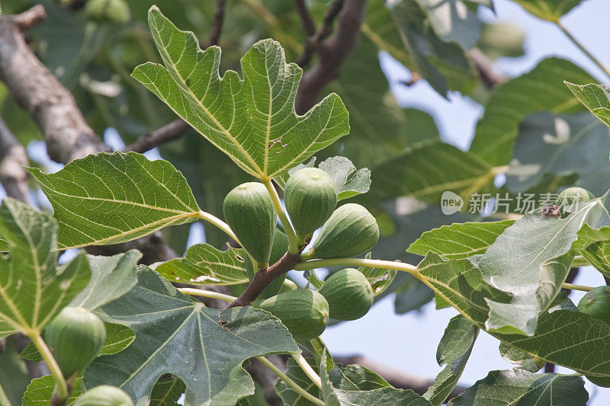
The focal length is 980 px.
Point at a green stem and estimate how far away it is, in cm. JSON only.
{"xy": [357, 264], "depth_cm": 55.4}
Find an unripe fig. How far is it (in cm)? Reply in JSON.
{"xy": [252, 218], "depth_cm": 53.6}
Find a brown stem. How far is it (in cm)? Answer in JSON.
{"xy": [265, 279], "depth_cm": 55.4}
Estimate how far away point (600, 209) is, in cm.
54.8
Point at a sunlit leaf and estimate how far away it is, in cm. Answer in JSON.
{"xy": [241, 102], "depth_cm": 55.4}
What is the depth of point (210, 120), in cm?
55.6
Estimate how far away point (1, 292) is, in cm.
45.9
